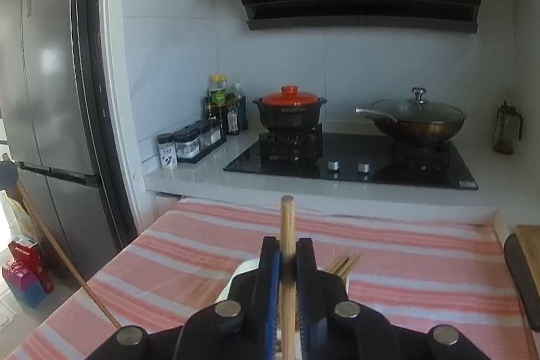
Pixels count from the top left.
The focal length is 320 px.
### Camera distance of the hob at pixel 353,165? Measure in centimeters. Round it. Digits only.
95

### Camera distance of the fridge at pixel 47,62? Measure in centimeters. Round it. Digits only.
88

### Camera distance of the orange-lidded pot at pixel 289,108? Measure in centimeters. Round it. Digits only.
100

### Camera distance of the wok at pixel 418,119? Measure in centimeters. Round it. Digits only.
83

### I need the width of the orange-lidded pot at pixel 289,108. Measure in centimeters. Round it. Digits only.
15

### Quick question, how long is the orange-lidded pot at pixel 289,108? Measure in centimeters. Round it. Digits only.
21

